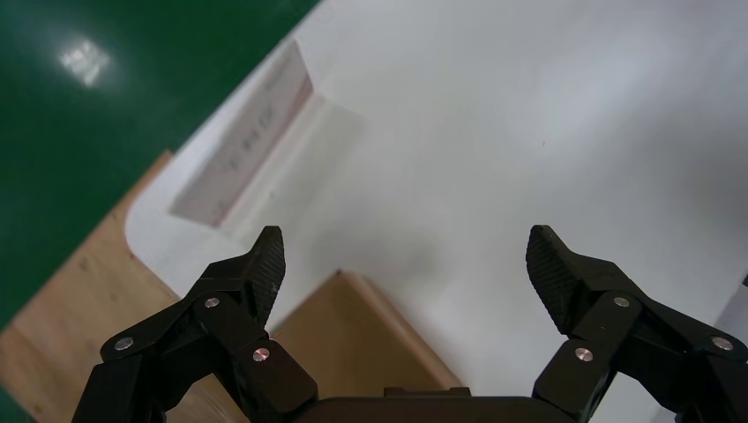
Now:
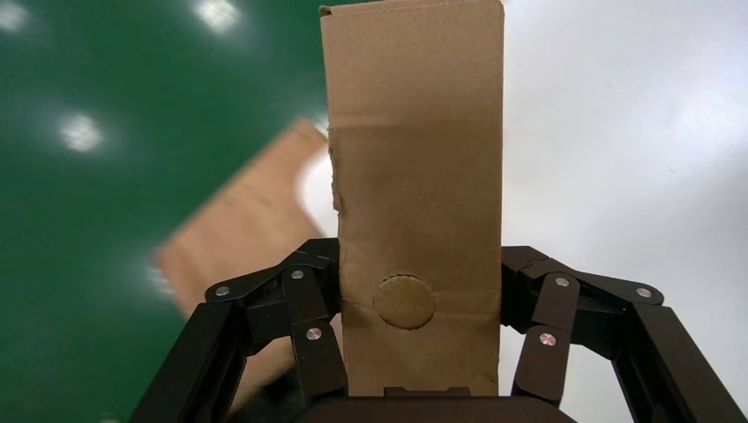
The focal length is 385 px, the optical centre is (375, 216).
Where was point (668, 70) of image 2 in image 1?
[507, 57]
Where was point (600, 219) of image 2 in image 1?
[476, 221]
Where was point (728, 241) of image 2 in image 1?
[599, 220]
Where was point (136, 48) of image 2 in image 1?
out of view
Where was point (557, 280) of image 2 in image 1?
on the gripper
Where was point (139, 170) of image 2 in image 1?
out of view
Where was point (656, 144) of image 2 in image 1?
[513, 133]
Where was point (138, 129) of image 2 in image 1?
out of view
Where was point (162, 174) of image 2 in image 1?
out of view
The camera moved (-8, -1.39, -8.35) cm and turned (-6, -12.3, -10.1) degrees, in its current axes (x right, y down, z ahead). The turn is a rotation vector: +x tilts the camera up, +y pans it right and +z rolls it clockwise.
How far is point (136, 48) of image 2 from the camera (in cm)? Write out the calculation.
In image 1: out of view, so can't triangulate
Estimated depth: about 55.6 cm
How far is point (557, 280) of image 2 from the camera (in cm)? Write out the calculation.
In image 1: it moves with the camera, so can't triangulate
Estimated depth: about 11.8 cm
